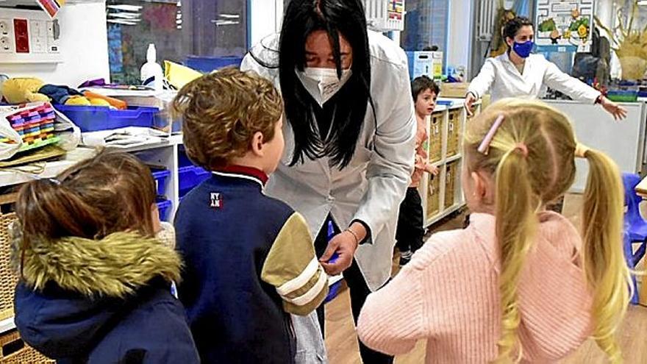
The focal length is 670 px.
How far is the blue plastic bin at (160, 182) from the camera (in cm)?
213.5
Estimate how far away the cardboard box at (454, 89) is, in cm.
466.8
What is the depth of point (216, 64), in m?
3.105
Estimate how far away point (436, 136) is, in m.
4.133
